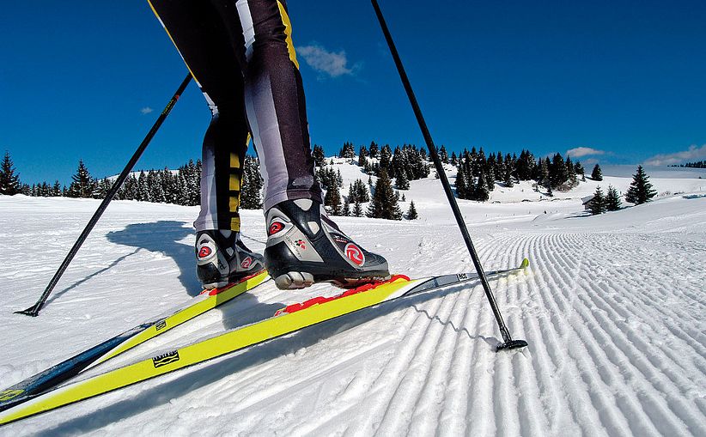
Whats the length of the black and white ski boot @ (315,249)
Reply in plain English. Maybe 28.1cm.
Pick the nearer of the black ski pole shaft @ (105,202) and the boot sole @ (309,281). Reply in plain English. The boot sole is nearer the lens.
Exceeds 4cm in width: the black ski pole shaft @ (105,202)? No.
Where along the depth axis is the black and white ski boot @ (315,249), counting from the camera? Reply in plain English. The depth is 90.3cm.
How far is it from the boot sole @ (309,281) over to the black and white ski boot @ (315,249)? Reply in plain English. Looks like 6.9cm.
